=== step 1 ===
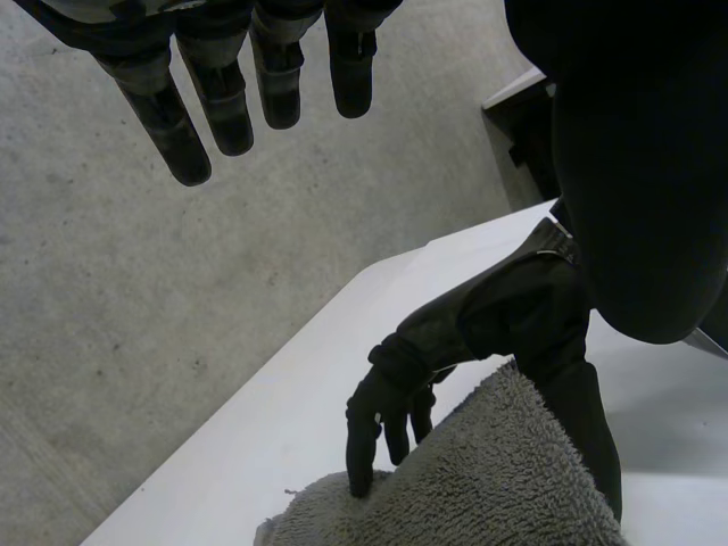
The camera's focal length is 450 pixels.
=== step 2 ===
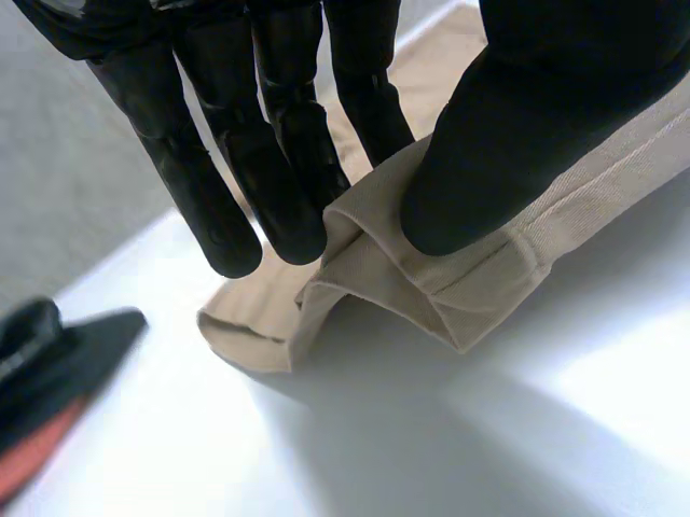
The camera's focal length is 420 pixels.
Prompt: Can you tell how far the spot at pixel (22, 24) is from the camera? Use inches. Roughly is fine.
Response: 21

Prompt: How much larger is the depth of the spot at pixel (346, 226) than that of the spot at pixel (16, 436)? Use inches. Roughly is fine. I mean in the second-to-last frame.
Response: 19

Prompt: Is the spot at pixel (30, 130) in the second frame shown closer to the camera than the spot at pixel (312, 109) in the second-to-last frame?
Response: yes

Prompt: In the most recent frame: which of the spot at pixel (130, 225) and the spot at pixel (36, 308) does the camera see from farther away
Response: spot at pixel (130, 225)

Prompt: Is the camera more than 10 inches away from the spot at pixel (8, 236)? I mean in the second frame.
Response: yes

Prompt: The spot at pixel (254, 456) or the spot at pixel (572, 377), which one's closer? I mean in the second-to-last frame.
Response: spot at pixel (572, 377)

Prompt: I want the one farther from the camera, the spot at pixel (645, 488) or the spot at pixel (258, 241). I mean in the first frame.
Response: spot at pixel (258, 241)

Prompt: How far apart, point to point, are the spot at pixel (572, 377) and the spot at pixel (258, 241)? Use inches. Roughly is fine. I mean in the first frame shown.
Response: 27

